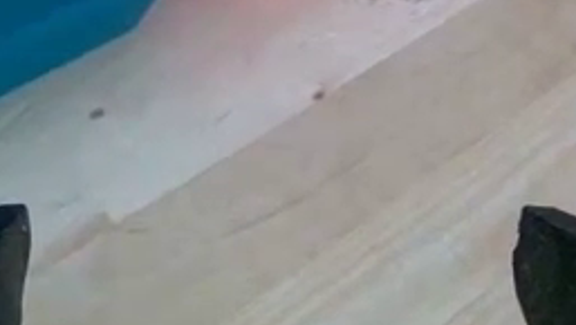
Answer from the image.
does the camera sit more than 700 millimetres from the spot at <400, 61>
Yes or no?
No.
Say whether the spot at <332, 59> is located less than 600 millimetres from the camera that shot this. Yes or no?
Yes.
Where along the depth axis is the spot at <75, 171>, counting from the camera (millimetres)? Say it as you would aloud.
Two hundred forty-nine millimetres.
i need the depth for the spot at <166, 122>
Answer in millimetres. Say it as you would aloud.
Two hundred sixty-four millimetres.
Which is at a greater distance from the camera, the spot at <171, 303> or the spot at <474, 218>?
The spot at <474, 218>.
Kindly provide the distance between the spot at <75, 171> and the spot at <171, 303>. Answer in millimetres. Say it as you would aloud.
Fifty-seven millimetres.
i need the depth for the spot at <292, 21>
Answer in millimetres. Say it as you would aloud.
Two hundred eighty-eight millimetres.
